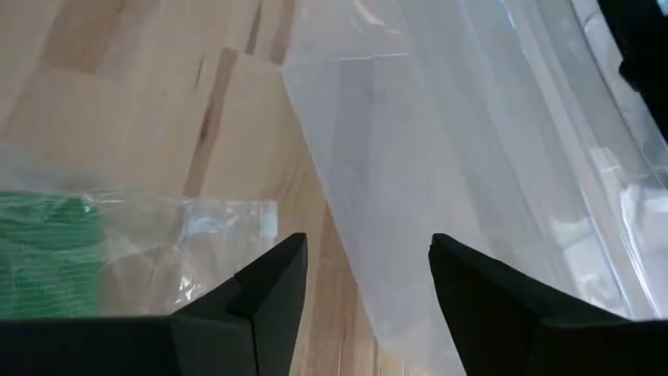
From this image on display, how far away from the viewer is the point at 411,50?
295mm

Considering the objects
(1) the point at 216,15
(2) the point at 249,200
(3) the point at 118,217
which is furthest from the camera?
(1) the point at 216,15

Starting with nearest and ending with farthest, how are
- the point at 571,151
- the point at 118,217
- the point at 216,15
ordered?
1. the point at 118,217
2. the point at 216,15
3. the point at 571,151

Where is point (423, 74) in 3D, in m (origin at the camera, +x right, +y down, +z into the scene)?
(0.072, -0.100, 0.293)

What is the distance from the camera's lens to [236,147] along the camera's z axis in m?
0.213

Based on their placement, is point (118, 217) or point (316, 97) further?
point (316, 97)

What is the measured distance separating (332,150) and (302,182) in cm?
3.3

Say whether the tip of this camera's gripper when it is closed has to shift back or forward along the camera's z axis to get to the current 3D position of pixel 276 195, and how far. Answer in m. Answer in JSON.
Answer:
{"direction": "forward", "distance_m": 0.105}

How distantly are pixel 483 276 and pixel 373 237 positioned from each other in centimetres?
15.9

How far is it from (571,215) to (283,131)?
11.10 inches

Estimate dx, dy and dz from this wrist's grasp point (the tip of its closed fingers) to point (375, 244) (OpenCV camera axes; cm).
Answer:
(1.4, 1.9, 12.3)

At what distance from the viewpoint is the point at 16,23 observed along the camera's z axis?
184mm

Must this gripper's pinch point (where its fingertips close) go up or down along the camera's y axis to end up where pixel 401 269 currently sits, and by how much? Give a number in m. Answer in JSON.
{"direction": "down", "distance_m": 0.037}

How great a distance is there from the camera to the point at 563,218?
0.314 meters

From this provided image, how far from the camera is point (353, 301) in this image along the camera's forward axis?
21.6 cm

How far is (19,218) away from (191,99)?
0.105m

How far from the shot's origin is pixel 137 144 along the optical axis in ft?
0.628

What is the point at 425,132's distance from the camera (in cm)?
27.6

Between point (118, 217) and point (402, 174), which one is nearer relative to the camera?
point (118, 217)

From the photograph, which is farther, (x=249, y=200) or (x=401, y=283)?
(x=401, y=283)

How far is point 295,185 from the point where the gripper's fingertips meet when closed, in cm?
12.1

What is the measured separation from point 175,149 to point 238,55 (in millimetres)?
80

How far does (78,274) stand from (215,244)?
0.064 m

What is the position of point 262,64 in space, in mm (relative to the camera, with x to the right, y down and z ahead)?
(-54, -88, 235)

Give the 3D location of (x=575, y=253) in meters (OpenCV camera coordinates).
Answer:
(0.217, 0.058, 0.308)

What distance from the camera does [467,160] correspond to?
0.286 m

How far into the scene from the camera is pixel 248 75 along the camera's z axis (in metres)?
0.229
